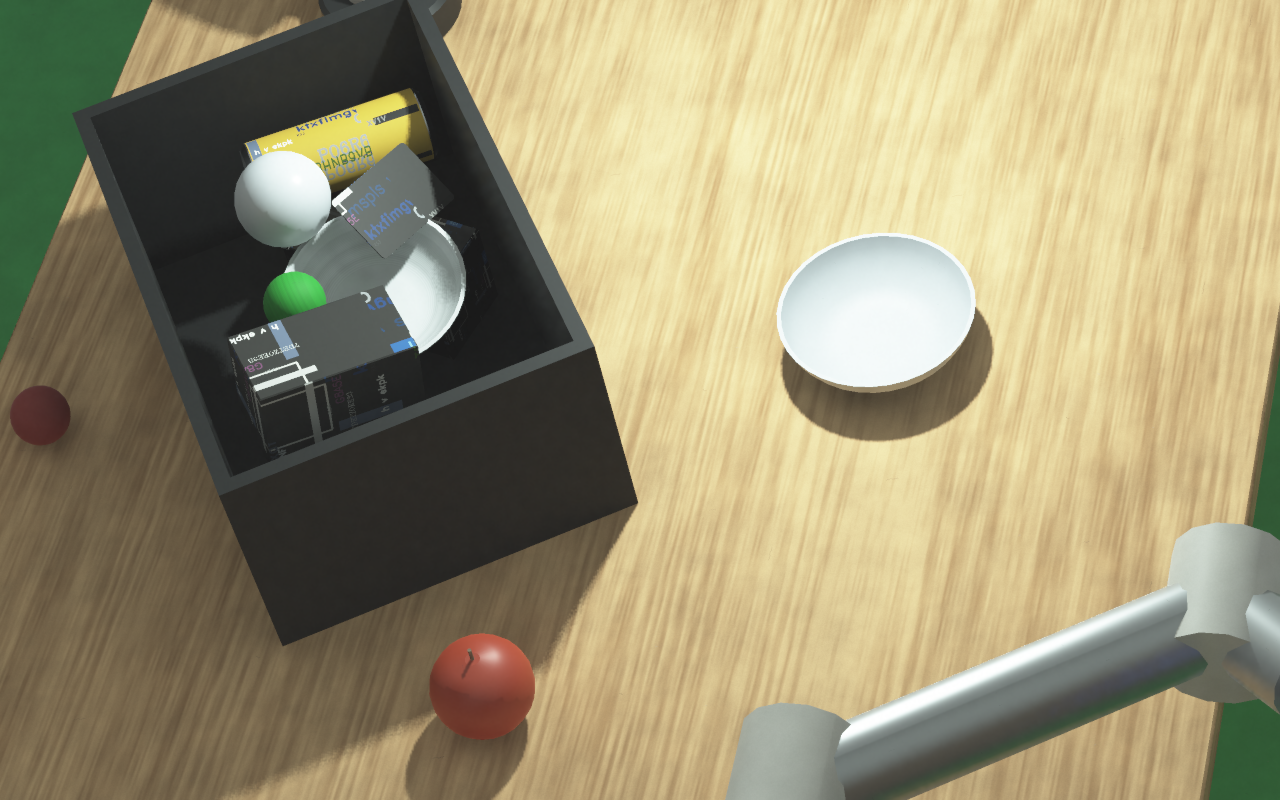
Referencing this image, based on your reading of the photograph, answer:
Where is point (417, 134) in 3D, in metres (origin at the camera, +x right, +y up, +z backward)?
(-0.157, 0.188, -2.624)

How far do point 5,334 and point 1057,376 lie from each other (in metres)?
1.694

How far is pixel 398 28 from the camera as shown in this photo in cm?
265.1

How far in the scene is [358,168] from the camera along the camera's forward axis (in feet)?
8.606

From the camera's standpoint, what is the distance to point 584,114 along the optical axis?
9.076ft

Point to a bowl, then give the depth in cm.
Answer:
[876, 312], 259.4 cm

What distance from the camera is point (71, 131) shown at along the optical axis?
13.473 ft

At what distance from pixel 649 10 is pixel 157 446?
51.7cm

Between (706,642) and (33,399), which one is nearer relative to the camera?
(706,642)

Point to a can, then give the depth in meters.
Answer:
(355,137), 2.617 meters

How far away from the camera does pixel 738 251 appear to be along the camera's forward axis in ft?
8.715

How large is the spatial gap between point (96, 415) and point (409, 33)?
1.163 feet

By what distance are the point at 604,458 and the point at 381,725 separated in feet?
0.760

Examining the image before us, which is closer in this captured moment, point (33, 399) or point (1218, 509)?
point (1218, 509)

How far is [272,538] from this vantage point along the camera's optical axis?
242.2cm

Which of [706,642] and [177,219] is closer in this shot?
[706,642]

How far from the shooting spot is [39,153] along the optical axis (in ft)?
13.430

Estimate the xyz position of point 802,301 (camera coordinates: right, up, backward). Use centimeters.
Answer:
(11.3, 6.9, -258.7)

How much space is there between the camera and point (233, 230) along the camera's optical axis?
2736 mm
